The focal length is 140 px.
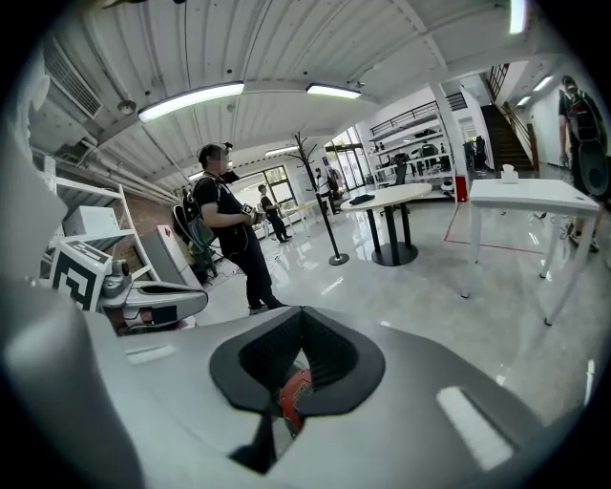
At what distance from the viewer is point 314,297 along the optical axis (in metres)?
1.441

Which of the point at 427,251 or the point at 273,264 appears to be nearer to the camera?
the point at 427,251

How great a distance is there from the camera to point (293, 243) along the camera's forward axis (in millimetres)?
3514

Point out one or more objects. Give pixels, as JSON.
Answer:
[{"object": "vacuum cleaner", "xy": [293, 390]}]

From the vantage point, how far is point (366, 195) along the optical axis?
1287 mm

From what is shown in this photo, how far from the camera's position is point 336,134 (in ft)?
13.164

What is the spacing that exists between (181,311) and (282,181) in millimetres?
5729

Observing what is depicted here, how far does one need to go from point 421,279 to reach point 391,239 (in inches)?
18.52

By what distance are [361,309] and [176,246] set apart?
2987mm

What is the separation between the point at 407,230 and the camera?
1.489 meters

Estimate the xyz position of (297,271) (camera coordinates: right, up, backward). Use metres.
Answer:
(-0.120, -0.439, -2.099)

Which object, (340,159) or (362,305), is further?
(340,159)

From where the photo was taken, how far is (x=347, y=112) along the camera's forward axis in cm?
303.5

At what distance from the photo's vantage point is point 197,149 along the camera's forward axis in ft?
7.676

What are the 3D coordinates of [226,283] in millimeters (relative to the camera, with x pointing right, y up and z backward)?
(-1595, -834, -2656)

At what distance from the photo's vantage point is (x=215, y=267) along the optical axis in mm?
3457

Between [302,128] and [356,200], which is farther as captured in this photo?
[302,128]

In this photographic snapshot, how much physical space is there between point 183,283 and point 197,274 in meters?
1.593
